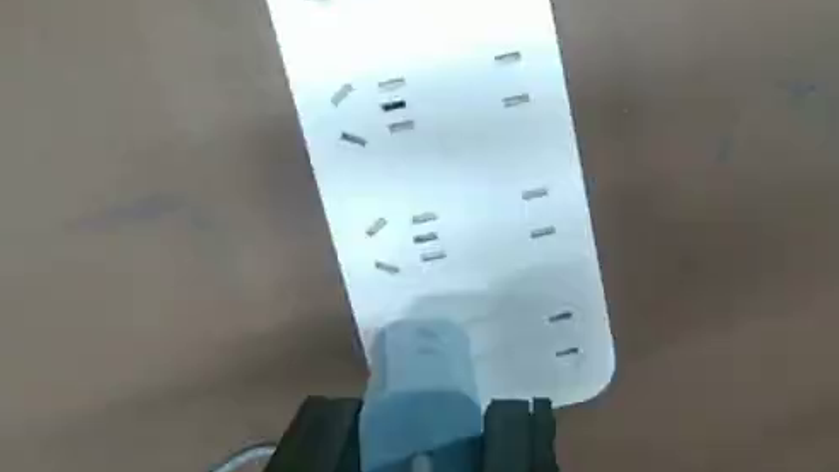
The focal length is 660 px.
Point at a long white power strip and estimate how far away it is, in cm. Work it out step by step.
Location: (428, 82)
Edges: (300, 125), (563, 74)
Apparent size = sqrt((563 - 300)**2 + (125 - 74)**2) = 268 px
Physical size ~ 8.1 cm
Depth = focal length * physical size / apparent size = 660 * 8.1 / 268 = 19.9 cm
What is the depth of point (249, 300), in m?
0.236
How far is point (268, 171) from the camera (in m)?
0.225
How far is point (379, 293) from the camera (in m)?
0.211
